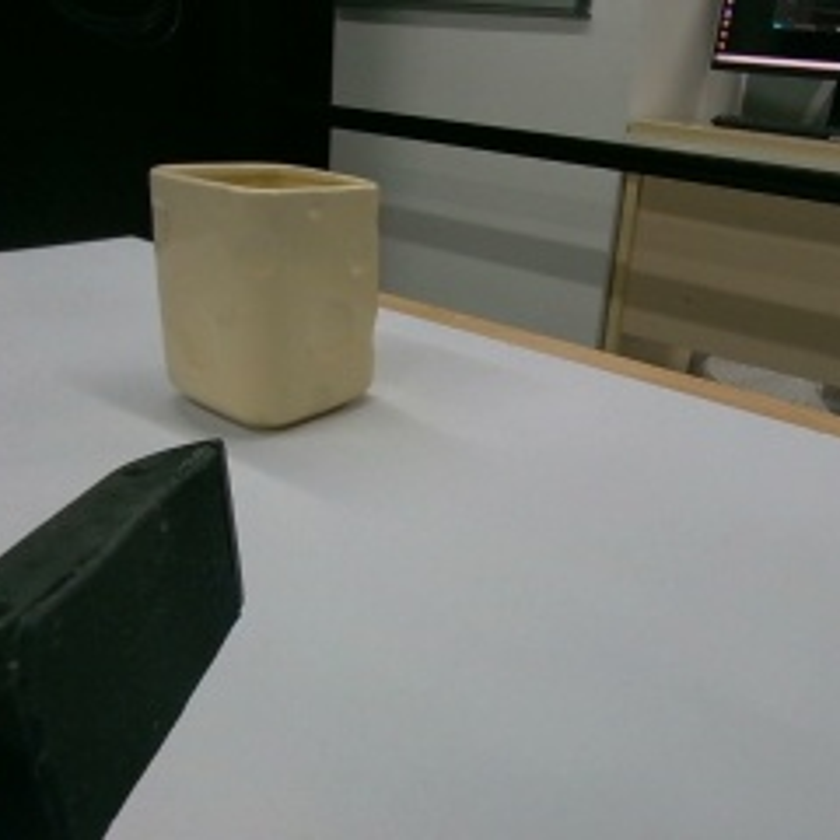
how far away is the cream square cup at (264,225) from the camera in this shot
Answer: 30.8 centimeters
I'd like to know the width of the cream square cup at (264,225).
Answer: 9.7 centimeters
